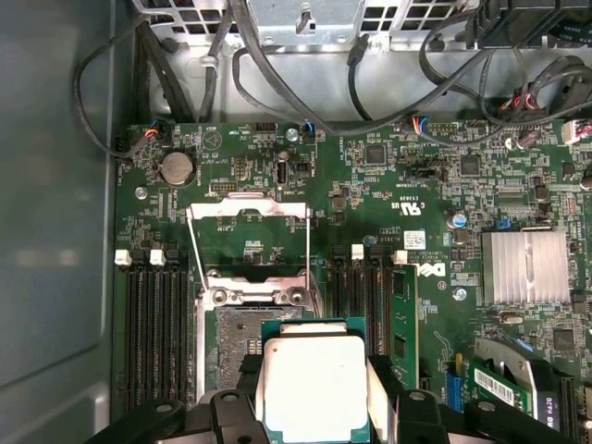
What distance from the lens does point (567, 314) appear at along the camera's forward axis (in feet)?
0.714

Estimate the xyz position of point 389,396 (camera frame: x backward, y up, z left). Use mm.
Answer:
(-110, -51, -29)

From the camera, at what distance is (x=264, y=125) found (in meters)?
0.226

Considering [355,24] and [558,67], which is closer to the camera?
[355,24]

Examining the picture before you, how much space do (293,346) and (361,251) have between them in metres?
0.084

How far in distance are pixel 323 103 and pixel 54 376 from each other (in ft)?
0.708

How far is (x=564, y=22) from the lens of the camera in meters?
0.167

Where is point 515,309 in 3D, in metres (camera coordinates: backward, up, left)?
(-0.219, -0.050, -0.133)

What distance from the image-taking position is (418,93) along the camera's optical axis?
9.57 inches

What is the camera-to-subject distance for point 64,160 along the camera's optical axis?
0.601 ft

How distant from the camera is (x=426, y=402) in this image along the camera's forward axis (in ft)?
0.338

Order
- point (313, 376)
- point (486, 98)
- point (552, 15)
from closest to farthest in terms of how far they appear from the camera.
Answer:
point (313, 376) < point (552, 15) < point (486, 98)

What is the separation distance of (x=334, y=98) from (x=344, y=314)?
13.9 cm

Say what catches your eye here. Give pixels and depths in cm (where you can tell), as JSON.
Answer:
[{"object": "finned heatsink", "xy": [523, 266], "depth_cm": 20.9}, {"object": "cpu cover", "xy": [268, 209]}]

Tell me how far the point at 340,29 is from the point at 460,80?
0.119 meters

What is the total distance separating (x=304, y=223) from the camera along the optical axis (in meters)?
0.224

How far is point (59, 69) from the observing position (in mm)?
179
